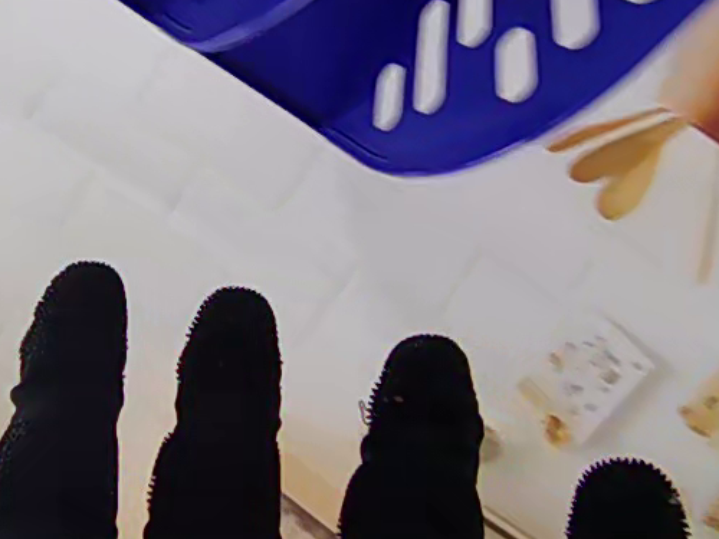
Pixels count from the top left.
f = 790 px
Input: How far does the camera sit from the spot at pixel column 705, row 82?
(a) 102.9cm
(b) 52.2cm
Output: (b) 52.2cm
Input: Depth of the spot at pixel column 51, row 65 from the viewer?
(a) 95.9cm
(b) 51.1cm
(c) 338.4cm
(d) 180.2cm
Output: (b) 51.1cm
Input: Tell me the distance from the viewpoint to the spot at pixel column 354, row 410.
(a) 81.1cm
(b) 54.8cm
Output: (b) 54.8cm
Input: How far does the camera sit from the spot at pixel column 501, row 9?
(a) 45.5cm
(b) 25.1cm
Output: (b) 25.1cm
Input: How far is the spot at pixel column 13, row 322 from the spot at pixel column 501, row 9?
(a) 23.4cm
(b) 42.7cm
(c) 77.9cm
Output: (b) 42.7cm
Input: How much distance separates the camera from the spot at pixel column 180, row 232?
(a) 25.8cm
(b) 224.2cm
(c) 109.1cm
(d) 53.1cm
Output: (d) 53.1cm
